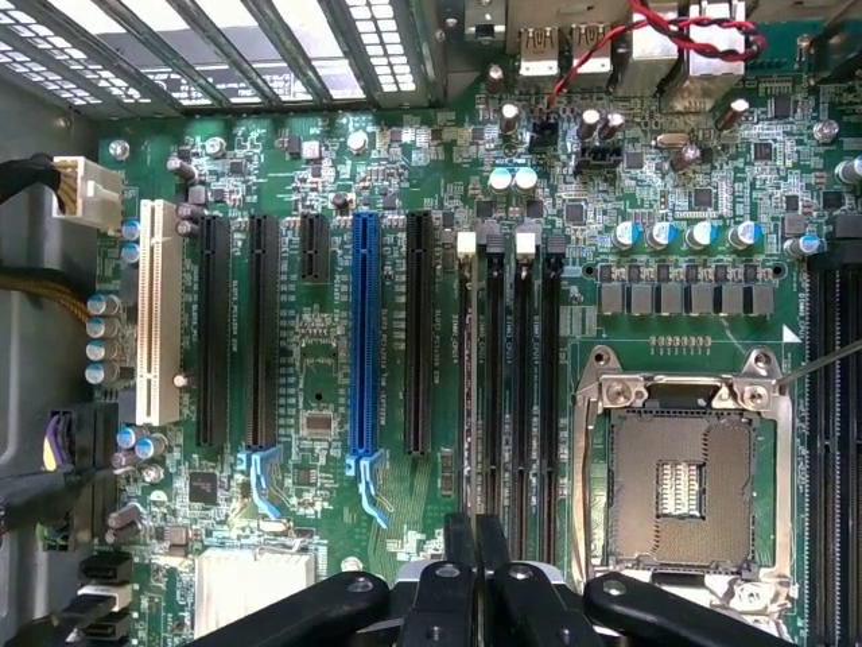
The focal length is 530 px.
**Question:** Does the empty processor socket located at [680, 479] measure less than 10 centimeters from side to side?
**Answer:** yes

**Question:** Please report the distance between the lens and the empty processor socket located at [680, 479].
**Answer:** ~19.2 centimeters

